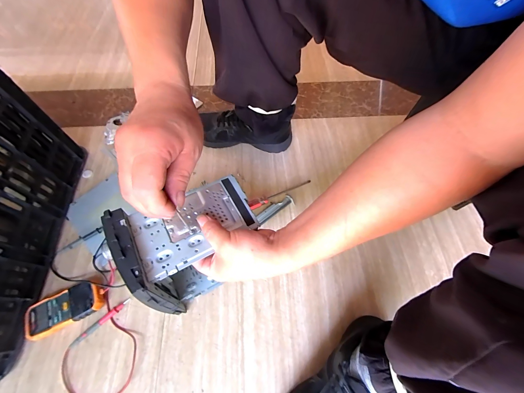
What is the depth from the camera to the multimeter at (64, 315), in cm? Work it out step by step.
Edge pixels: (24, 329), (104, 290)
True size parallel to the image plane ~ 16.0 cm
Size in the image = sqrt((104 - 24)**2 + (329 - 290)**2) = 89 px
Focal length ~ 230 px
Depth = focal length * true size / size in the image = 230 * 16.0 / 89 = 41.3 cm
